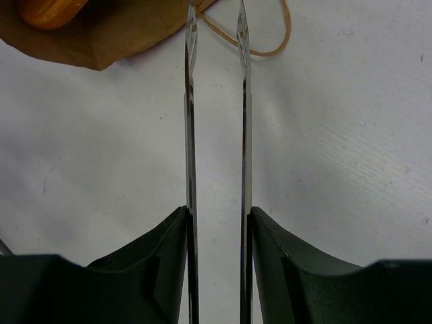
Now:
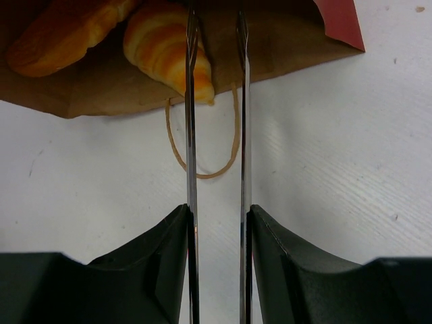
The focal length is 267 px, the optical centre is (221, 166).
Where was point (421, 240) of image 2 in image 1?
out of view
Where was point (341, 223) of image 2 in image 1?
[370, 228]
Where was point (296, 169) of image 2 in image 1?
[321, 176]
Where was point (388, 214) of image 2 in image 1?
[417, 218]
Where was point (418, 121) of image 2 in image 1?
out of view
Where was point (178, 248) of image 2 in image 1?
on the gripper
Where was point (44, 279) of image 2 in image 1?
on the gripper
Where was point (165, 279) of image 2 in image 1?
on the gripper
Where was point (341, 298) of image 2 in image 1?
on the gripper
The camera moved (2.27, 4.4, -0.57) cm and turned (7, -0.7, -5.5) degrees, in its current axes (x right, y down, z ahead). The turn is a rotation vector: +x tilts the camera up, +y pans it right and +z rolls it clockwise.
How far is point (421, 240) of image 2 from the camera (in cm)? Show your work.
Match in image 1: out of view, so can't triangulate
Depth ≈ 19.7 cm
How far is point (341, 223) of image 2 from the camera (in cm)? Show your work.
Match in image 1: (370, 228)
Lens distortion: small
Without the rotation = (370, 228) rotated by (-7, 0.7, 5.5) degrees = (372, 279)
Shift in y = 279 - 223 = 56 px
Pixels from centre = 279 - 166 = 113 px
Depth = (focal length · move down - pixels from centre · move ahead) / shift = (267 · 4.4 - 113 · (-0.57)) / 56 = (1174.8 - (-64.41)) / 56 = 1239.21 / 56 = 22.1 cm
